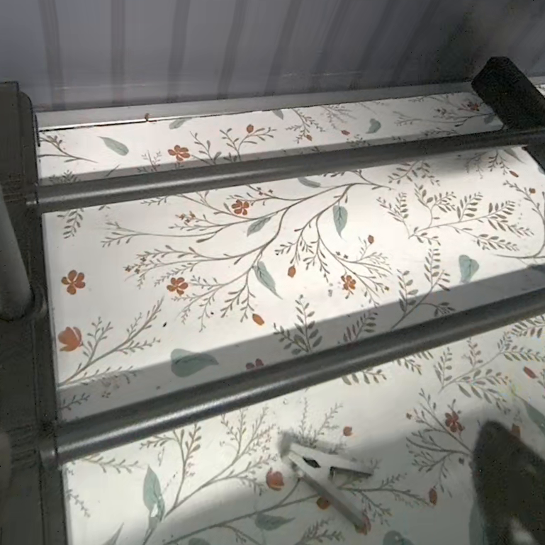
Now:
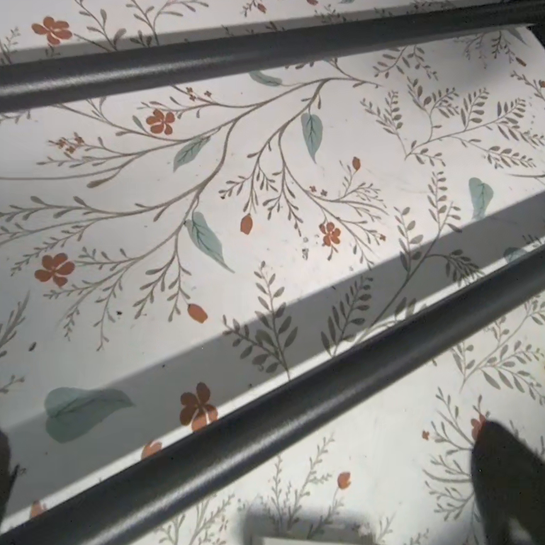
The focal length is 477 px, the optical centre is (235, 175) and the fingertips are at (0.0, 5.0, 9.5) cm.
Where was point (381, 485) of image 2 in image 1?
[373, 439]
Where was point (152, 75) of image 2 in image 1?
[236, 178]
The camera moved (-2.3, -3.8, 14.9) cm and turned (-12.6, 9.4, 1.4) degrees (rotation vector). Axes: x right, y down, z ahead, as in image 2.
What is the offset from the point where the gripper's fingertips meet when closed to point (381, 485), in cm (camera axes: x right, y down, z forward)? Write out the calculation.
In image 1: (373, 439)
Lens distortion: small
With the camera's turn undone = (373, 439) rotated by (12.6, -9.4, -1.4) degrees = (287, 307)
Shift in y = 307 − 485 = -178 px
Pixels from centre = 307 − 175 = 132 px
Depth = (focal length × move down − pixels from centre × move ahead) ÷ shift = (477 × (-3.8) − 132 × 14.9) ÷ (-178) = (-1812.6 − 1966.8) ÷ (-178) = -3779.4 ÷ (-178) = 21.2 cm
Right of the camera ≈ 6.5 cm
Down from the camera ≈ 12.9 cm
From the fingertips = (right, down, depth) − fingertips = (6.5, 12.9, 21.2) − (0.0, 5.0, 9.5) = (6.5, 7.9, 11.7) cm
Would the fingertips close on that exact spot? no
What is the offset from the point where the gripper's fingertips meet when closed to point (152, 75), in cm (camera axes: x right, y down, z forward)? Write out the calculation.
In image 1: (236, 178)
Lens distortion: small
With the camera's turn undone = (236, 178) rotated by (12.6, -9.4, -1.4) degrees = (155, 72)
Shift in x = 155 − 152 = 3 px, too small to triangulate
Depth by eye ≈ 22.8 cm
Right of the camera ≈ -4.0 cm
Down from the camera ≈ -4.5 cm
From the fingertips = (right, down, depth) − fingertips = (-4.0, -4.5, 22.8) − (0.0, 5.0, 9.5) = (-4.0, -9.5, 13.3) cm
Would the fingertips close on that exact spot? no
